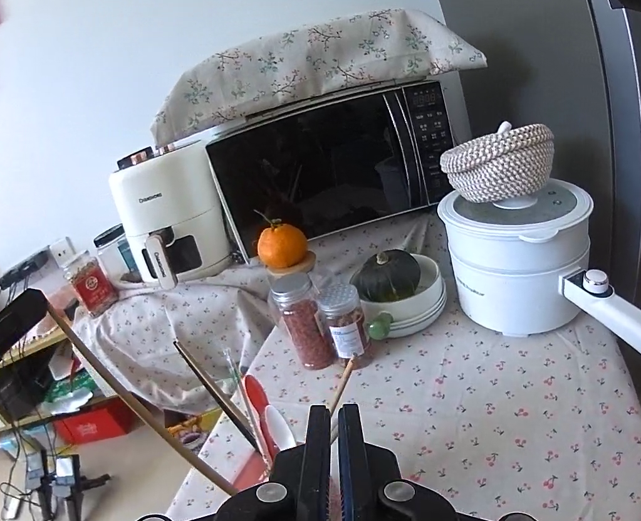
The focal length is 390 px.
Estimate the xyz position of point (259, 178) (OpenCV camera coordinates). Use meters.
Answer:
(-0.110, -0.150, 0.690)

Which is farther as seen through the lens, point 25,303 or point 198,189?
point 198,189

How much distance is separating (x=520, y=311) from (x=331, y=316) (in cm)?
26.6

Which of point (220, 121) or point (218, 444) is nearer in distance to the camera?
point (218, 444)

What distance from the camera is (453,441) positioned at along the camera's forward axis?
394 millimetres

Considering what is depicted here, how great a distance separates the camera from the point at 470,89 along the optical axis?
87.7 cm

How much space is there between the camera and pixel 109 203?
3.266 ft

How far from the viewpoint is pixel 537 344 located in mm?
482

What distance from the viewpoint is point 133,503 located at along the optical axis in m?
0.765

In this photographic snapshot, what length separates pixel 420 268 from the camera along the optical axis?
0.633 meters

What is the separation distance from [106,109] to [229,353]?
75.3 cm

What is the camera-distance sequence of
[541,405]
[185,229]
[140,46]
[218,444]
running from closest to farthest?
[541,405] < [218,444] < [185,229] < [140,46]

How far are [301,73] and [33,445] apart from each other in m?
1.314

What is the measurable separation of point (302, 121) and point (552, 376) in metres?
0.566

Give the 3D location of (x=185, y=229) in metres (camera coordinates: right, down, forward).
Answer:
(-0.280, -0.071, 0.772)

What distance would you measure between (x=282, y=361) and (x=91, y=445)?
2.926 ft

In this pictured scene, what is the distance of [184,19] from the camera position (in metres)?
0.838

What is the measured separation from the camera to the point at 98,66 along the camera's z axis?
2.791 ft

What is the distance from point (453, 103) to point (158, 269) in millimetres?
839

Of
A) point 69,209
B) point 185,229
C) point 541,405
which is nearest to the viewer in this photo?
point 541,405

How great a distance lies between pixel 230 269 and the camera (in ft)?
2.752

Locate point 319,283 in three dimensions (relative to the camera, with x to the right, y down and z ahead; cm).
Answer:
(-0.2, 4.2, 72.7)

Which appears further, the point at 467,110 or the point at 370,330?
the point at 467,110
